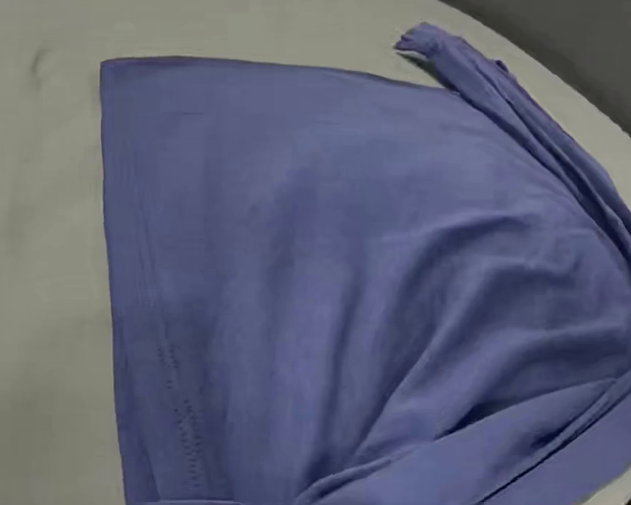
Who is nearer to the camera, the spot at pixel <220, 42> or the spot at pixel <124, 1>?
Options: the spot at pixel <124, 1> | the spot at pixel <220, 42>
the spot at pixel <220, 42>
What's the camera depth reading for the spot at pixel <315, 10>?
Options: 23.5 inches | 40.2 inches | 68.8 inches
23.5 inches
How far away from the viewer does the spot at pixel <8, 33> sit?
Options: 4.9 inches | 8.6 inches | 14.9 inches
14.9 inches
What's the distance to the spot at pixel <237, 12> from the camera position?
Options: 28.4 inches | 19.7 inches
19.7 inches
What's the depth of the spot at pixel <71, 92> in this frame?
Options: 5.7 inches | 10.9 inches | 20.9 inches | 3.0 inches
10.9 inches
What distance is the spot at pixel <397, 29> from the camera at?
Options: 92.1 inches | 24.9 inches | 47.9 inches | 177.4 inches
24.9 inches
